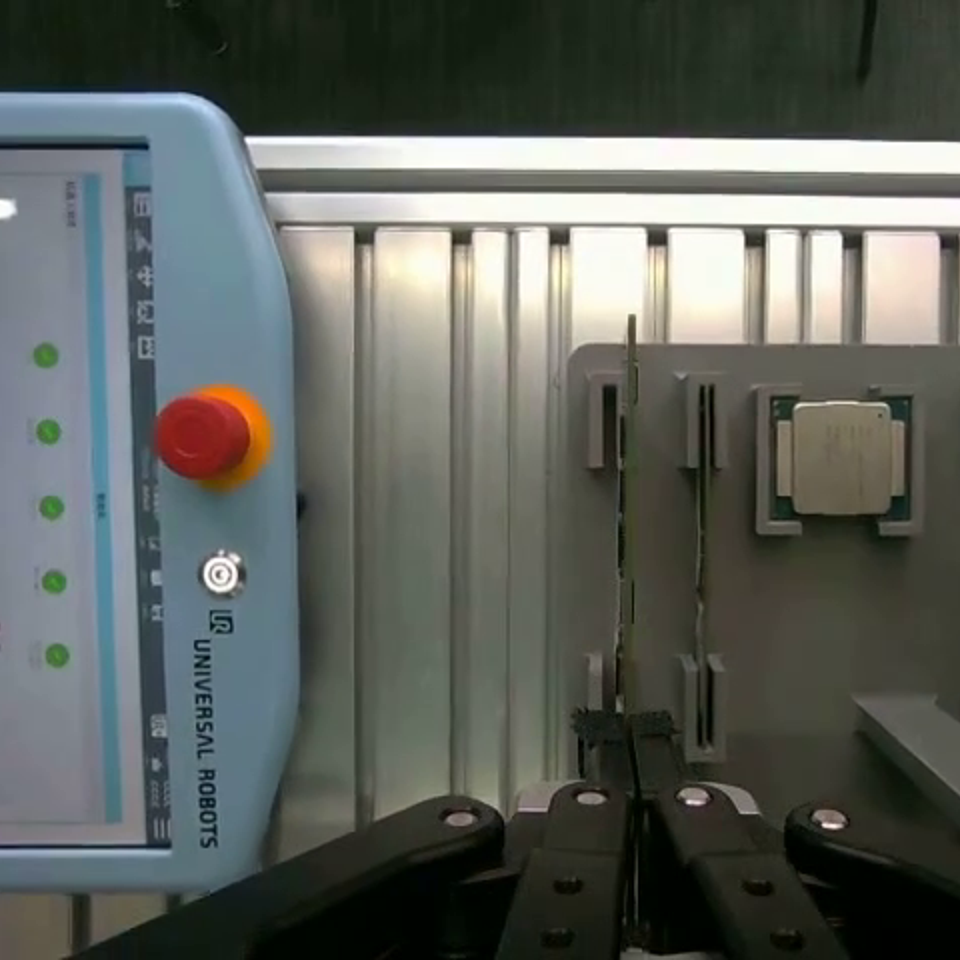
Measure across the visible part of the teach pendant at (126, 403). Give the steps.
Real size: about 29.2 cm
Opposite edges: (126, 891), (127, 95)
Size in pixels = sqrt((127 - 126)^2 + (891 - 95)^2) = 796 px
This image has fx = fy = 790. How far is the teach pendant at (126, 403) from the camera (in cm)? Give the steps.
Distance from the camera = focal length * real size / size in pixels = 790 * 29.2 / 796 = 29.0 cm
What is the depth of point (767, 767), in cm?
31.6
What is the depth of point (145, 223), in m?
0.283
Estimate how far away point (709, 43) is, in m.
1.163
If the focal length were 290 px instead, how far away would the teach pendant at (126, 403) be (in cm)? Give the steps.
Distance from the camera = focal length * real size / size in pixels = 290 * 29.2 / 796 = 10.6 cm
